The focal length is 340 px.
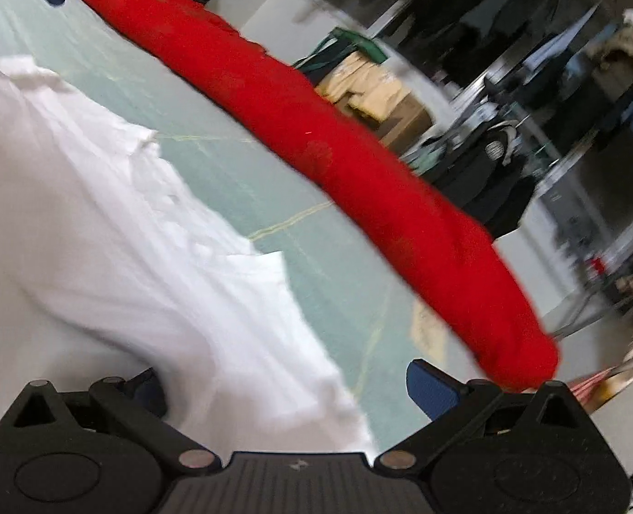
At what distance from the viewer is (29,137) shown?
0.161 m

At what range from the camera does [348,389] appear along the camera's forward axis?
0.240 m

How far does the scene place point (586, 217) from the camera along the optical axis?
163.1 centimetres

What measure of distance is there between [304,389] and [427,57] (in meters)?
2.248

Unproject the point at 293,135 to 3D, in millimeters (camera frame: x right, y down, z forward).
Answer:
(-34, -188, 501)

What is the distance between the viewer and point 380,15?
5.910 feet

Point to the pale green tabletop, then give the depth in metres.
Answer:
(338, 287), 0.348 metres

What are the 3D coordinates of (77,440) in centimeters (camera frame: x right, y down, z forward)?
(-4.7, 3.5, 4.7)

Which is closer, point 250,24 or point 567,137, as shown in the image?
point 567,137

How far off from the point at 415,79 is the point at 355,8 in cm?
66.1

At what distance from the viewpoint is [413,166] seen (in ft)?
5.289

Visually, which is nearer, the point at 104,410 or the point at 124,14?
the point at 104,410

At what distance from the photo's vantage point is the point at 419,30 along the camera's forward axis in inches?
70.08

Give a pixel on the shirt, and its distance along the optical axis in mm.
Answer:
(104, 222), 169 mm

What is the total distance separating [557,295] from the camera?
1.852 m

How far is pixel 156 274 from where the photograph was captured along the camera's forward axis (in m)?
0.173

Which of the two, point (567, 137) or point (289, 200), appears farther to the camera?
point (567, 137)

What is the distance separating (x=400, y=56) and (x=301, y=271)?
210.5 centimetres

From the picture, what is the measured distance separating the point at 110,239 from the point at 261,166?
0.967ft
